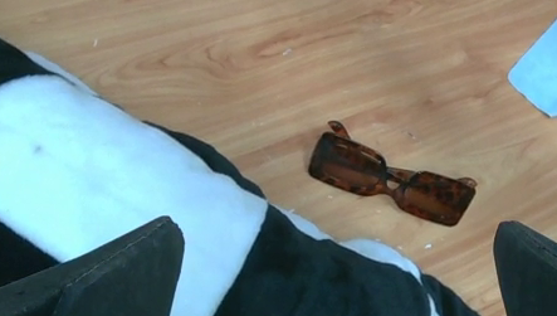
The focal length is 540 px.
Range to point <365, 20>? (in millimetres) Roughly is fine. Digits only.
535
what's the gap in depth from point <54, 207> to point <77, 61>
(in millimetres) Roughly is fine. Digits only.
226
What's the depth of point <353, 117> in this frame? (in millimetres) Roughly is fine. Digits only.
497
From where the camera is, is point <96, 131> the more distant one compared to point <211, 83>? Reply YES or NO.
NO.
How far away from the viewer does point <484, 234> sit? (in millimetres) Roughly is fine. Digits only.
478
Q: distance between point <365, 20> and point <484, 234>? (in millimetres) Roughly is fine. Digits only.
237
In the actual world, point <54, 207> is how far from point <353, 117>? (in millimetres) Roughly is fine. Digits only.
305
